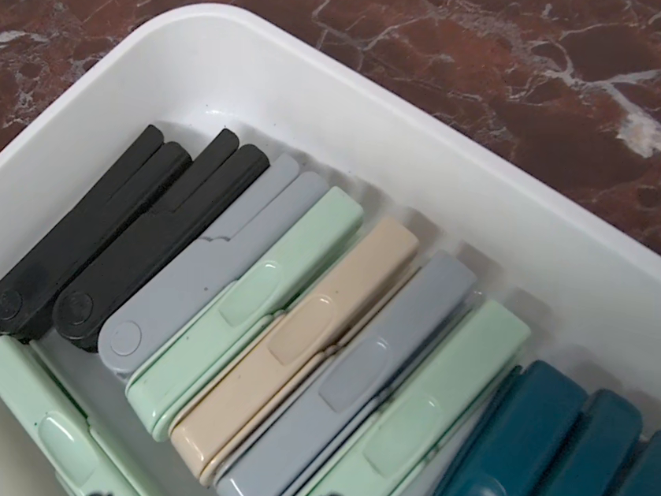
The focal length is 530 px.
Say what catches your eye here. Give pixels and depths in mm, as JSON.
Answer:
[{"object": "pliers", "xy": [296, 343], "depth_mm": 245}]

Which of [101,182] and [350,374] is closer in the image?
[350,374]

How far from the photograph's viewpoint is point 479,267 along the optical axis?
0.272 m

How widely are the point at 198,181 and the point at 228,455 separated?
0.134 metres

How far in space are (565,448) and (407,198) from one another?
11.3cm

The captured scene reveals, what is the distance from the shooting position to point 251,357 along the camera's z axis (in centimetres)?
24.3

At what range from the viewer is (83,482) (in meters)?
0.224

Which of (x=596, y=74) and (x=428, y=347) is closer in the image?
(x=428, y=347)

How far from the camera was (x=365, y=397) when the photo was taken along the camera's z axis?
9.31 inches

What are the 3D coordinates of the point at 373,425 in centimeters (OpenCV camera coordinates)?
(1.4, 6.7, 23.3)

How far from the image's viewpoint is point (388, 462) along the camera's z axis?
22.8 cm

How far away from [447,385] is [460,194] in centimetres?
7.6

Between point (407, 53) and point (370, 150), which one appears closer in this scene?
point (370, 150)

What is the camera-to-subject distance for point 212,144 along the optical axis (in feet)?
0.979

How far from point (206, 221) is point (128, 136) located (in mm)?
75

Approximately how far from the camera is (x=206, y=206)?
0.911 feet

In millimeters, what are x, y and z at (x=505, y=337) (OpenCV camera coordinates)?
(67, 33, 242)

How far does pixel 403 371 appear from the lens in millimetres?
251
